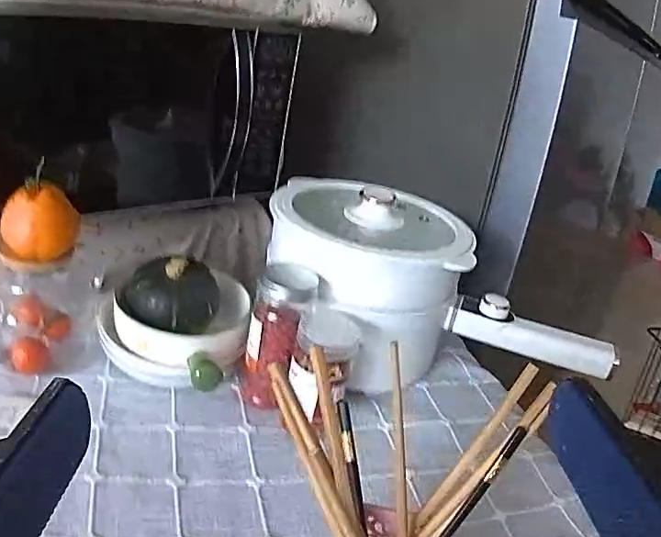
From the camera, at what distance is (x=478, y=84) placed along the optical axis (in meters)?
0.756

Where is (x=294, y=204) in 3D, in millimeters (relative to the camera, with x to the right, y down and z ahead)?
(-41, -72, 633)

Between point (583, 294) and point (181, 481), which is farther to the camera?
point (583, 294)

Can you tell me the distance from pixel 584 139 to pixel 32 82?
0.765m

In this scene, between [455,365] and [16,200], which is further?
[455,365]

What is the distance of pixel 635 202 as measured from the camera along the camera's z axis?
1231mm

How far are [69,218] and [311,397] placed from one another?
0.951 feet

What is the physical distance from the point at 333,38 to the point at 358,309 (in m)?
0.570

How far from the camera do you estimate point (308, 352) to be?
511 mm

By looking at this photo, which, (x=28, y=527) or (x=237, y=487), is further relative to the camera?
(x=237, y=487)

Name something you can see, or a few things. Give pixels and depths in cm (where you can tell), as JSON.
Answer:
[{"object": "dark squash", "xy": [177, 307], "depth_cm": 56.4}, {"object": "long handle", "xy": [541, 341], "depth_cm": 60.6}, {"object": "microwave", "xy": [122, 124], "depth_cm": 61.7}, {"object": "jar", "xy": [51, 297]}]

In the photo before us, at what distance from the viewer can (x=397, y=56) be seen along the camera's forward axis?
33.23 inches

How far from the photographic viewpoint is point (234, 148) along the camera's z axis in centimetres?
74.8

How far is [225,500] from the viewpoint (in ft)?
1.495

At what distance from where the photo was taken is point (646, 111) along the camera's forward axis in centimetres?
104.5

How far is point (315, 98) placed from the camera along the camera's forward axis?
3.222 feet

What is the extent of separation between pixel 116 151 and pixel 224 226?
0.240m

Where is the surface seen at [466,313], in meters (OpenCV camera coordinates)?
(0.154, 0.052, 0.626)
